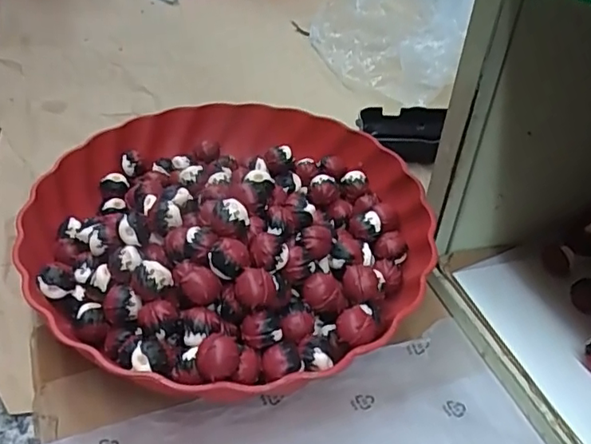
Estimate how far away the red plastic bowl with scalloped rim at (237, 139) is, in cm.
33.9
